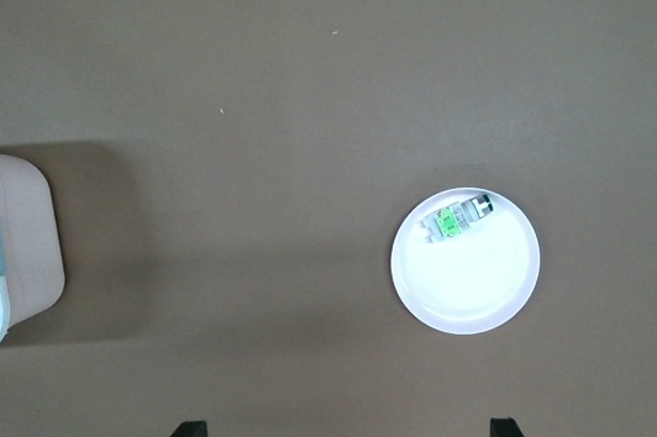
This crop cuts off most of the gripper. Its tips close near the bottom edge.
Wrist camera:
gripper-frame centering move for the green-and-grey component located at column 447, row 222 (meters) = 0.09 right, 0.05 up
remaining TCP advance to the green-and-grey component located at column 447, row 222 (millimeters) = 415
